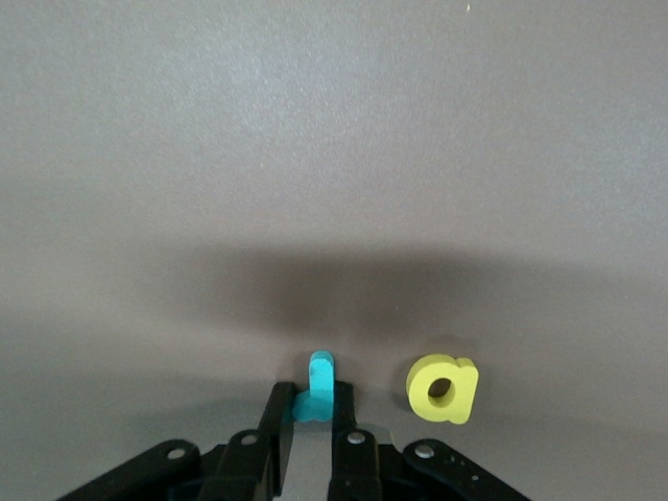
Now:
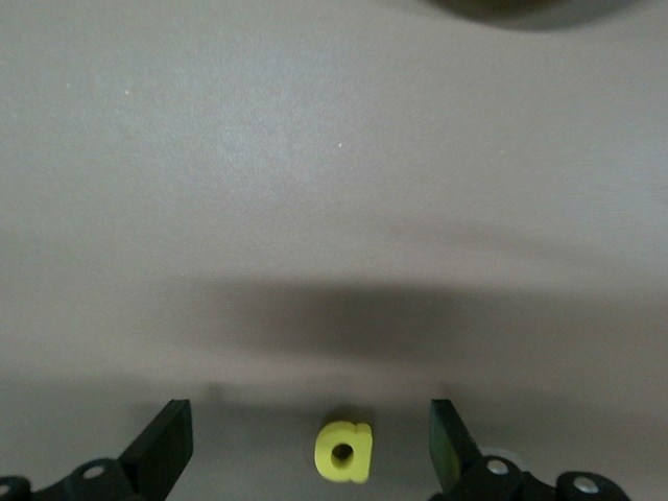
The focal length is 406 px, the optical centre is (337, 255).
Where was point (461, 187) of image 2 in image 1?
[616, 70]
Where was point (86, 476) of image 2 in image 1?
on the gripper
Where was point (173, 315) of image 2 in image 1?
[248, 216]
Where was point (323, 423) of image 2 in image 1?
[417, 354]
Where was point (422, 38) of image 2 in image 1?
out of view
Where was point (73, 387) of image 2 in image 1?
[127, 297]
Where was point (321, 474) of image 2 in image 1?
[415, 411]
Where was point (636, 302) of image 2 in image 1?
out of view
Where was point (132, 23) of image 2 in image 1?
out of view
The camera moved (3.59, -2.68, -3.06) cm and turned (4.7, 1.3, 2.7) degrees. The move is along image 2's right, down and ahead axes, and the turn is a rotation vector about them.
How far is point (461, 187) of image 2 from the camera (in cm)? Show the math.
In image 1: (616, 70)
Lens distortion: small
With the camera's turn undone = (616, 70) rotated by (-4.7, -1.3, -2.7) degrees = (586, 99)
Shift in x = 586 − 461 = 125 px
Pixels from centre = 586 − 337 = 249 px
Depth = (focal length × move right − pixels from centre × move ahead) / shift = (406 × 3.59 − 249 × (-3.06)) / 125 = (1457.54 − (-761.94)) / 125 = 2219.48 / 125 = 17.8 cm
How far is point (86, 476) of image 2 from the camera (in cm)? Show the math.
In image 1: it moves with the camera, so can't triangulate
Estimated depth ≈ 10.1 cm
